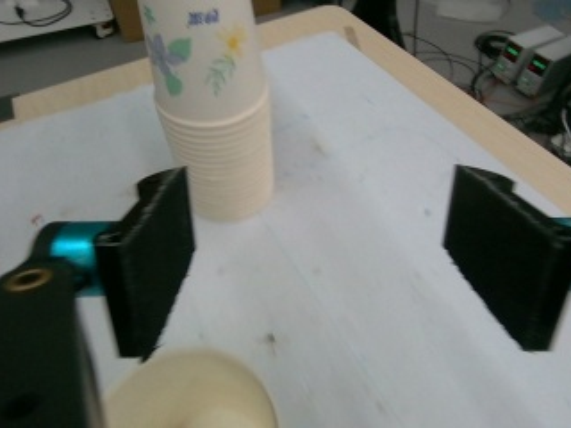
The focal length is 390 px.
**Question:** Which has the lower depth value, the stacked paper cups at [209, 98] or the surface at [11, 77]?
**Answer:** stacked paper cups at [209, 98]

